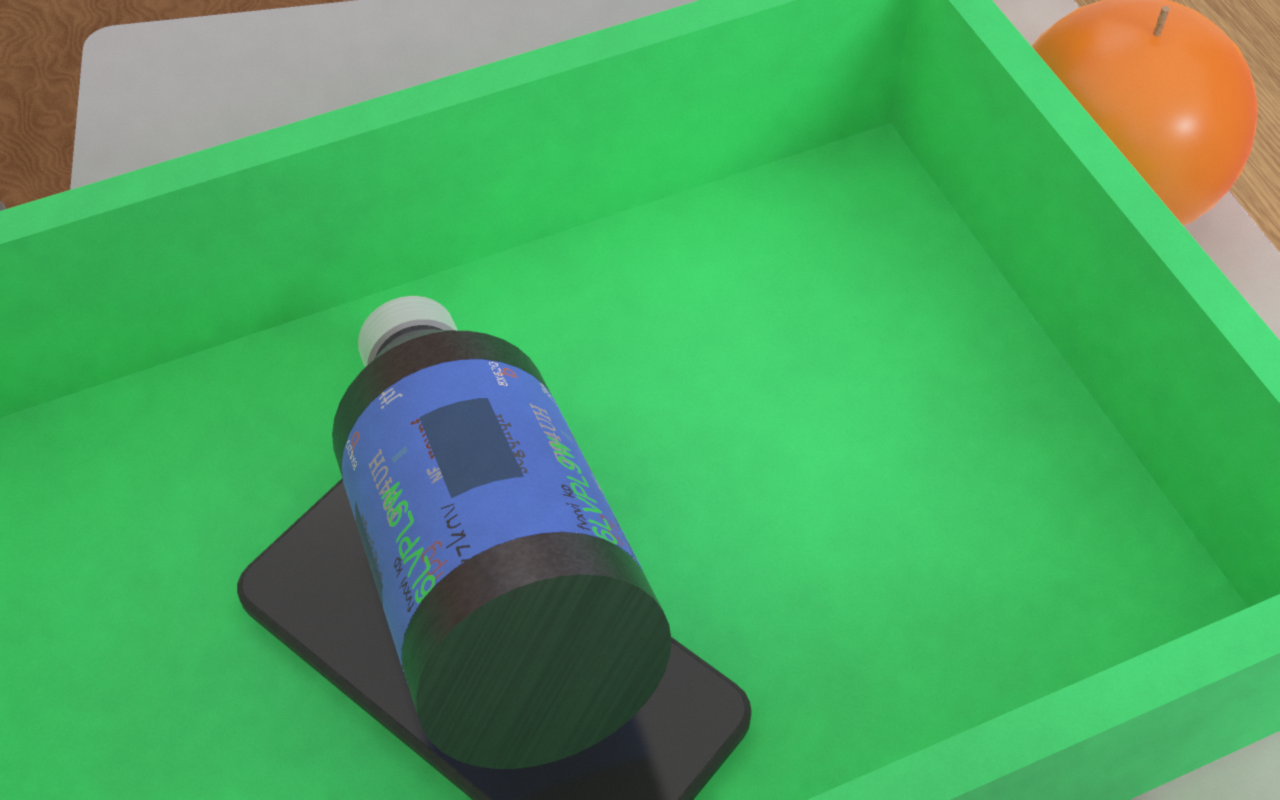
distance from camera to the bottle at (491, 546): 35.3 cm
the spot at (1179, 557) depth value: 45.4 cm
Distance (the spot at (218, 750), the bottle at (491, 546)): 12.4 cm
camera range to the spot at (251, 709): 42.9 cm
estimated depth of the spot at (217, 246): 46.8 cm
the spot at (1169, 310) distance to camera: 43.1 cm
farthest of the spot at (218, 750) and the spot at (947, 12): the spot at (947, 12)
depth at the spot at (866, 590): 44.9 cm
